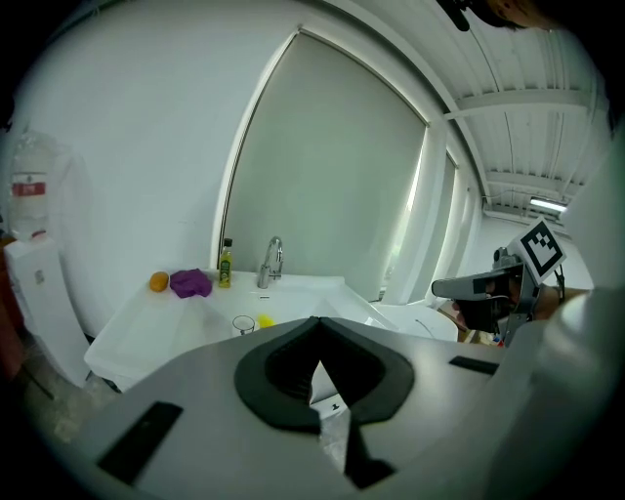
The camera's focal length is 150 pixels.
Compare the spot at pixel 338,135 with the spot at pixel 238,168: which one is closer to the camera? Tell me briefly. Should be the spot at pixel 238,168.
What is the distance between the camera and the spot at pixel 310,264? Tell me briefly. Depth: 98 cm.
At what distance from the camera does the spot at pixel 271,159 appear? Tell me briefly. I'd estimate 71 cm.
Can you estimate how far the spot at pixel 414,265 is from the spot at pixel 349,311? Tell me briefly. Around 105 cm.
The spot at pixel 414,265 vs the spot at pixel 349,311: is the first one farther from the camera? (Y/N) Y
